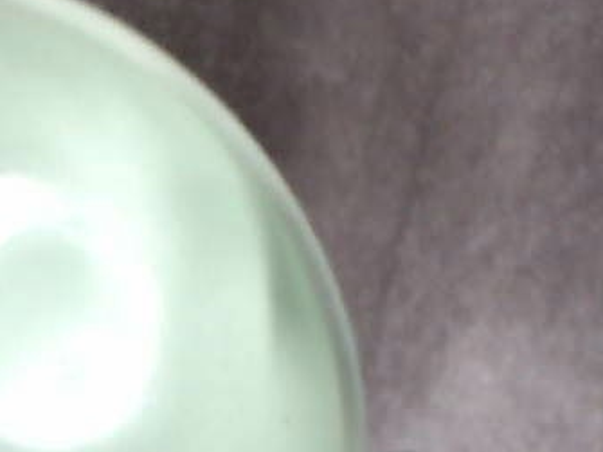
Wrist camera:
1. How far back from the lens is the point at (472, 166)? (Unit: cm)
16.1 cm.
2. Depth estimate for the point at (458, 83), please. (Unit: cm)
16.0 cm.
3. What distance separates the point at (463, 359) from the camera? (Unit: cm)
16.4 cm.
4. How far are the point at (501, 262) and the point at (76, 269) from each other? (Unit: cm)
8.6 cm.
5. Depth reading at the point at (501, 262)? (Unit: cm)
16.2 cm.
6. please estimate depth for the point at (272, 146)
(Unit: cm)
16.5 cm.
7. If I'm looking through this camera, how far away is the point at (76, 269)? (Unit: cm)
16.7 cm.
